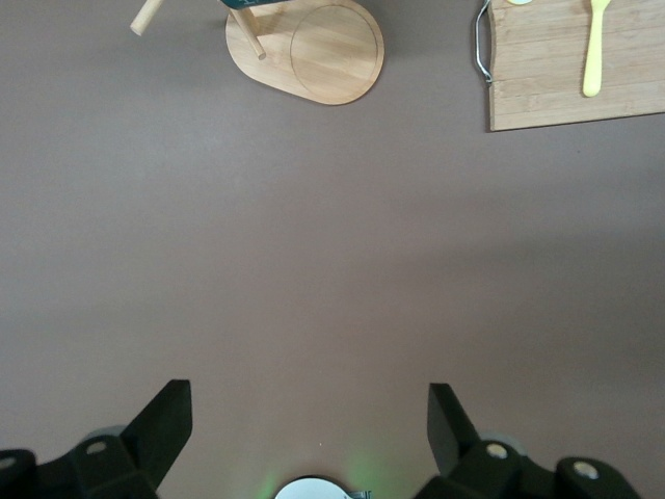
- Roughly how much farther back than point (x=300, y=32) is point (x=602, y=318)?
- Taking point (x=300, y=32) as the reference, point (x=602, y=318) is farther away by 9.4 cm.
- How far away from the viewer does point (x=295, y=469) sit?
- Relative to the camera, point (x=295, y=469) sits at a depth of 70.9 cm.
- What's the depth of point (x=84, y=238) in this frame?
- The distance from the camera to point (x=84, y=238) is 62.2 cm.
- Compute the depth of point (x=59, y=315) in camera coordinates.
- The estimated depth of point (x=59, y=315) from the camera is 65.1 cm.
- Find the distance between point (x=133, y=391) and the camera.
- From where the picture was taken, point (x=133, y=391) is about 67.9 cm away.
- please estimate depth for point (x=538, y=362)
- The camera is separated from point (x=538, y=362) by 65.6 cm.
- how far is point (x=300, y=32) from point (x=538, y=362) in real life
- Between point (x=538, y=362) and point (x=300, y=32), the distance is 62.1 cm.
